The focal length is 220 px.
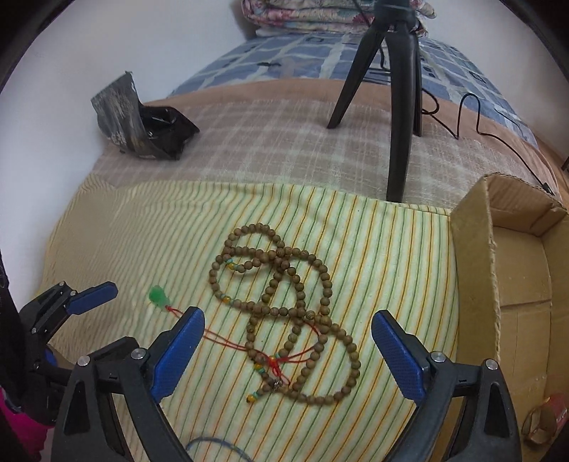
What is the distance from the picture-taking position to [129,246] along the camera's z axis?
0.695 feet

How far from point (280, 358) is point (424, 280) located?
122 mm

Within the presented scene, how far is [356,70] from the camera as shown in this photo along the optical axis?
0.145 metres

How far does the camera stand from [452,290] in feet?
0.440

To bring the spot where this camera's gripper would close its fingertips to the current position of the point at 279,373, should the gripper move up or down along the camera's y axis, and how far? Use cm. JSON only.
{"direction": "down", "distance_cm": 5.0}

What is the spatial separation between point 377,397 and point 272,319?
0.098m

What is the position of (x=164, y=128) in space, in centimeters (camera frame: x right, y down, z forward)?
(-16.3, -15.9, 22.9)

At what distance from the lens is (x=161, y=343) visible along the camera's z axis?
7.3 cm

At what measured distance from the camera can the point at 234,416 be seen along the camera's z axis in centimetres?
12.7

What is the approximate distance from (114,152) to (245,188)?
0.391m

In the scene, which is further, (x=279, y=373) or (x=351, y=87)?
(x=351, y=87)

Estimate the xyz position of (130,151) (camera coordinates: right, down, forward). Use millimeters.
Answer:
(-267, -164, 280)

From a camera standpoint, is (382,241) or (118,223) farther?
(118,223)

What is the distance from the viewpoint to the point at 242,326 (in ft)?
0.513

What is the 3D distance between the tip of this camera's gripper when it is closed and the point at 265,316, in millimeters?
35

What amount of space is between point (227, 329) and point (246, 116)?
27.6cm

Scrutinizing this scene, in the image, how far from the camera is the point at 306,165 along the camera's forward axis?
0.694 feet

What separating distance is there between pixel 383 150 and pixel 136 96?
295 millimetres

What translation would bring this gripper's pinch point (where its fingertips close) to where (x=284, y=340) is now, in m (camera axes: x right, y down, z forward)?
(-0.002, 0.031, 0.017)

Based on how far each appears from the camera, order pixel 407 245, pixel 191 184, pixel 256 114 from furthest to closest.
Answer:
pixel 256 114, pixel 191 184, pixel 407 245

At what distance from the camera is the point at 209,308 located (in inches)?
6.55

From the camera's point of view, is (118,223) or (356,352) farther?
(118,223)

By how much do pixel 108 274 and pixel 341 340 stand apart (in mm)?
264

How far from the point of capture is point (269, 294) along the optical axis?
16.2 cm

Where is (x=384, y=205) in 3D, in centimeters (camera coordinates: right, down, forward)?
(8.6, -3.6, 17.5)

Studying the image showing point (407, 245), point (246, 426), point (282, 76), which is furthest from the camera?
point (282, 76)

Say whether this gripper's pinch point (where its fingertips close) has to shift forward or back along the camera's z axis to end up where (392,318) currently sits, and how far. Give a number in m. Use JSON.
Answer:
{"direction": "back", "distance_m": 0.034}
